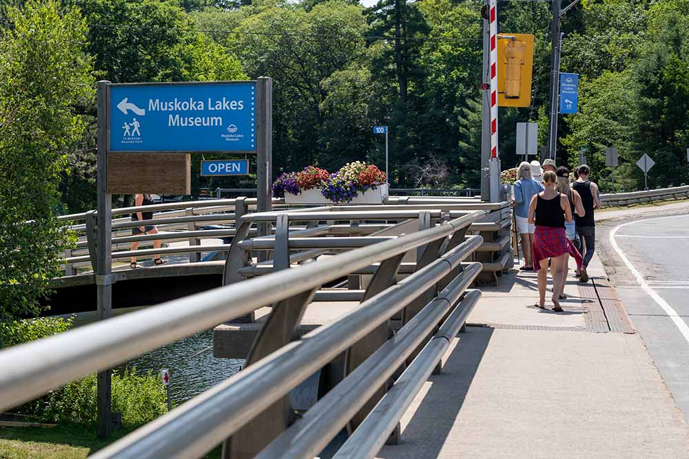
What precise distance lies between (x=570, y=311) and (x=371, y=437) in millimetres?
7338

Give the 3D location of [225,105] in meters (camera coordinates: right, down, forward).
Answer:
(-1.49, -1.55, 11.91)

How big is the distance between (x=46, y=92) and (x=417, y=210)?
17.7 m

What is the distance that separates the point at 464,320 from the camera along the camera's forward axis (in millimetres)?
6656

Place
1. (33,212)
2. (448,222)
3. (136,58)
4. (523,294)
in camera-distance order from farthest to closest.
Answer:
(136,58) → (33,212) → (523,294) → (448,222)

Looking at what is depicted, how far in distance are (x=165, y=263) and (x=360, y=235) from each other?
1001 centimetres

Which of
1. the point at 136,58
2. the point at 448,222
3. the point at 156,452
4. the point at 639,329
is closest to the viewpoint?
the point at 156,452

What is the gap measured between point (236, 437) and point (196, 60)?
76.5 metres

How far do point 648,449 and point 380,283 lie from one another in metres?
1.60

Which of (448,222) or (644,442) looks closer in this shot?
(644,442)

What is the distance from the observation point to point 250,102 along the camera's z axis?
11812 millimetres

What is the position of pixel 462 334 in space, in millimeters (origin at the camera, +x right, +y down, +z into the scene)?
(1023, 913, 8242)

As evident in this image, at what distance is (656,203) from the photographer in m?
46.5

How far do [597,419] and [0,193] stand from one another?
21128mm

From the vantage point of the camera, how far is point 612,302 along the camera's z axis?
11156 mm

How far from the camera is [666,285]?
46.3ft

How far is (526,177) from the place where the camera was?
1485cm

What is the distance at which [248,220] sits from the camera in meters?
6.69

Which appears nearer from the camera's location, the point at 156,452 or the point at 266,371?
the point at 156,452

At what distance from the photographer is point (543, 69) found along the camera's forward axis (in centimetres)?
7906

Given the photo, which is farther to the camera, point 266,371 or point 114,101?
point 114,101

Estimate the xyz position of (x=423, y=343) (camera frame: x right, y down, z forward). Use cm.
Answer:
(58, 83, 696)

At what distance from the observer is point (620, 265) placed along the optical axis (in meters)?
17.9
